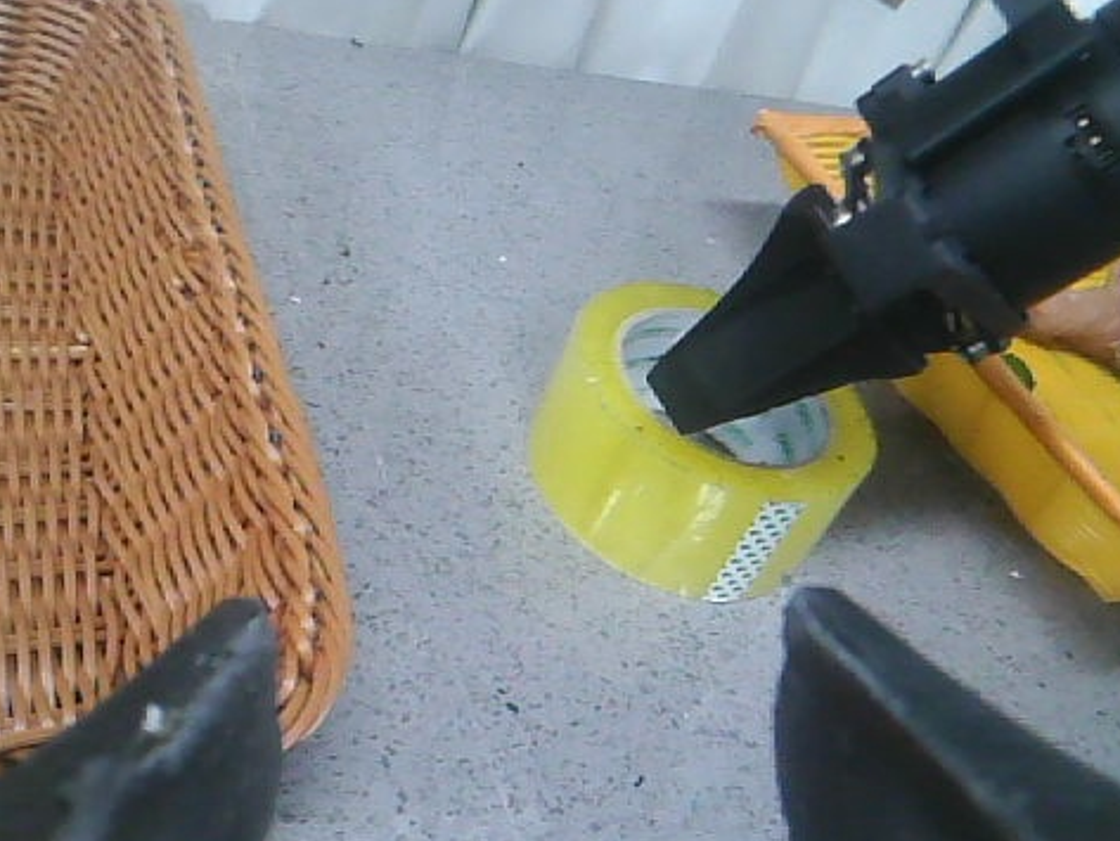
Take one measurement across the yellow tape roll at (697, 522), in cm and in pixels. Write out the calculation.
True span ≈ 10.3 cm
Edge pixels: (561, 356), (818, 538)
Apparent span = √((818 - 561)² + (538 - 356)²) = 315 px
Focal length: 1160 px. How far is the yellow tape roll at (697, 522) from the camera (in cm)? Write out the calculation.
Distance from the camera = focal length · true span / apparent span = 1160 · 10.3 / 315 = 37.9 cm
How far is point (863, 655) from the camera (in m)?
0.10
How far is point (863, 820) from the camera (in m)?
0.09
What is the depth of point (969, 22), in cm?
76.2
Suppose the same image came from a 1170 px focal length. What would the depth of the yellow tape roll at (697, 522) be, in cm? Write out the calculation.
Distance from the camera = focal length · true span / apparent span = 1170 · 10.3 / 315 = 38.3 cm
